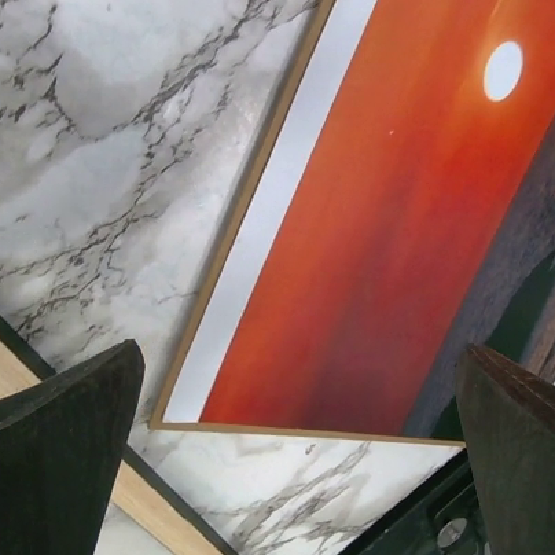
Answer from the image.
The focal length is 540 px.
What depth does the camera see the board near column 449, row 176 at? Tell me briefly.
That's 258 millimetres.

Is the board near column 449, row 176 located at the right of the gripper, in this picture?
Yes

